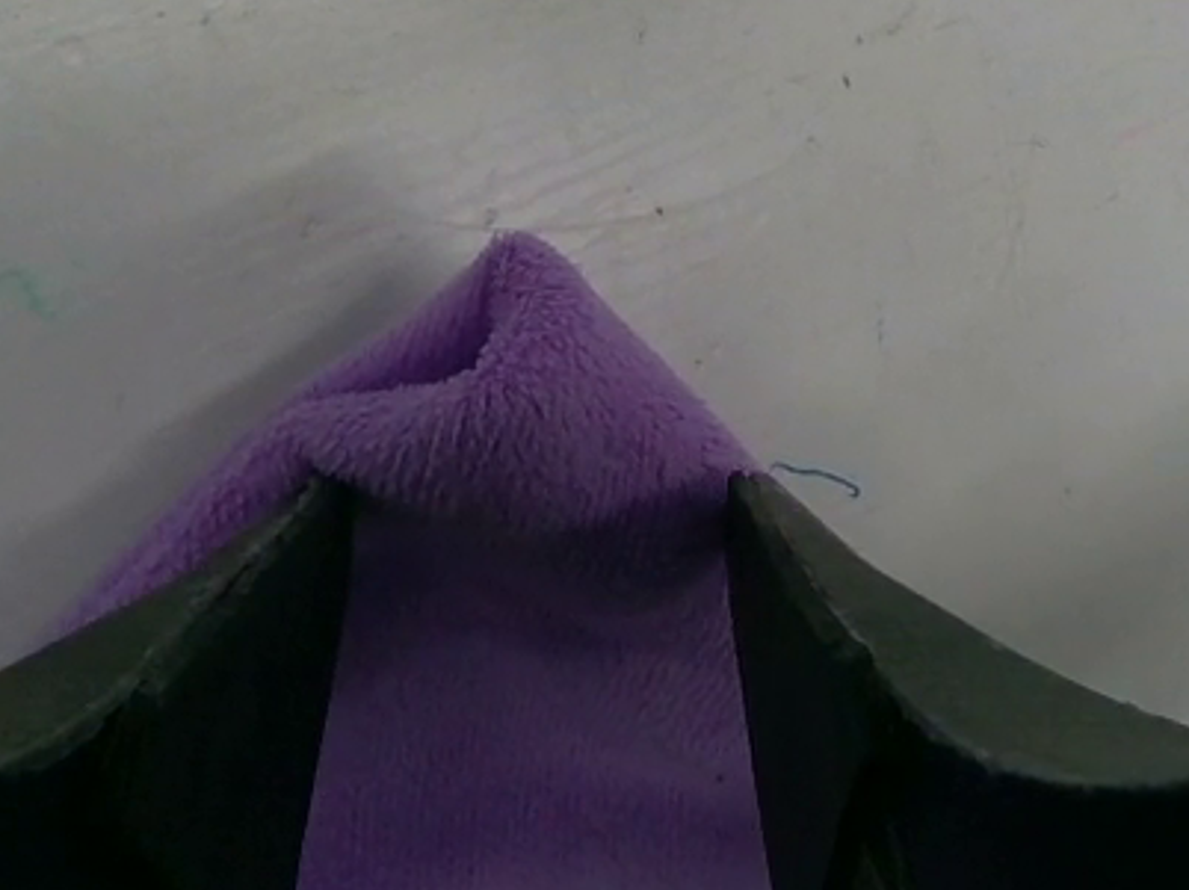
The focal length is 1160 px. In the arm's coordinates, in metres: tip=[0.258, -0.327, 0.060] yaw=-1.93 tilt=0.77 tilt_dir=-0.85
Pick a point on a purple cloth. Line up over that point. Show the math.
Purple cloth: at (536, 802)
Spot straight below the gripper: (541, 486)
Error right in the image ~ 0.010 m
Error up in the image ~ -0.064 m
Image right, in the arm's axes = (cos(yaw), sin(yaw)) = (cos(-1.93), sin(-1.93)) = (-0.352, -0.936)
Image up, in the arm's axes = (-sin(yaw), cos(yaw)) = (0.936, -0.352)
Move = error right * image right + error up * image up = 0.010 * (-0.352, -0.936) + (-0.064) * (0.936, -0.352) = (-0.063, 0.013) m
Goal = tip + move = (0.258, -0.327) + (-0.063, 0.013) = (0.195, -0.314) m
Distance to move = sqrt((-0.063)**2 + 0.013**2) = 0.064 m
Lined up before moving (within 0.02 m)? 0.064 >= 0.02, so no
